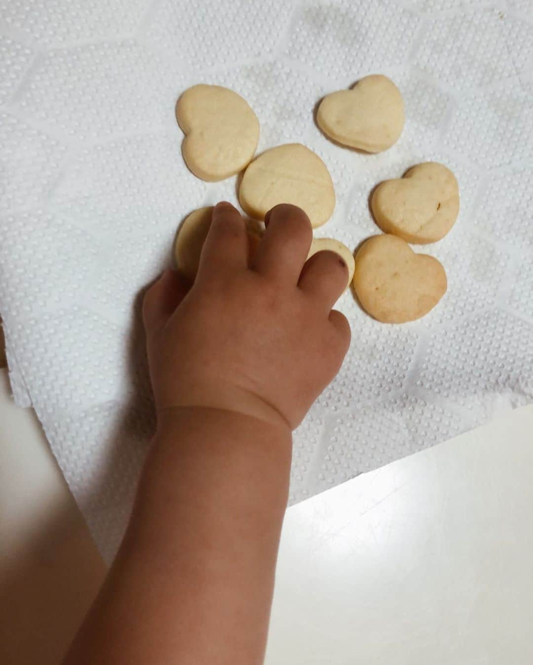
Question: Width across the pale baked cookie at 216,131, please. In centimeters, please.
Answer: 4.0

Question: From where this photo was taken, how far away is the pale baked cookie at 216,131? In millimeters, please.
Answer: 379

